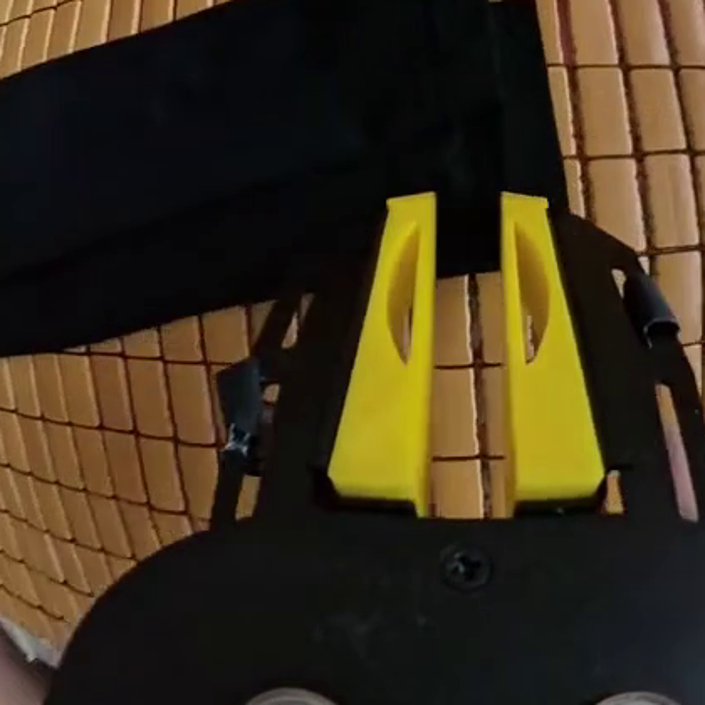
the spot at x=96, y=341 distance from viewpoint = 8.8 inches
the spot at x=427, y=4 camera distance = 5.8 inches
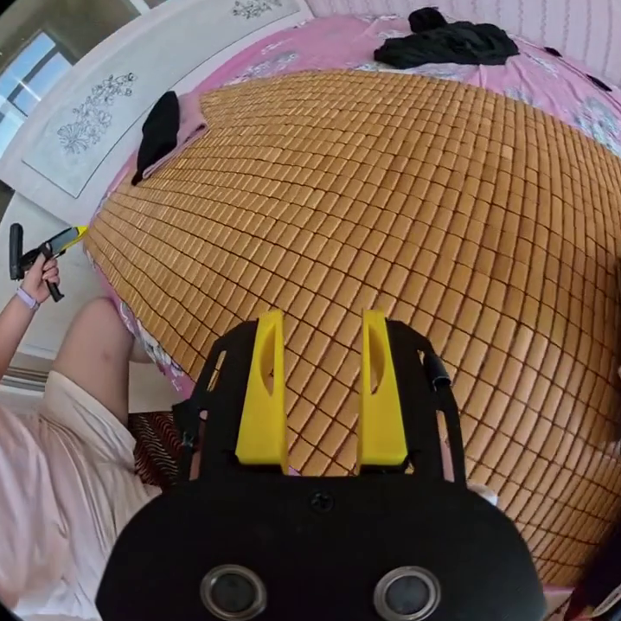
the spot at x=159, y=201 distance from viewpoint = 19.3 inches
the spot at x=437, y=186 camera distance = 11.2 inches
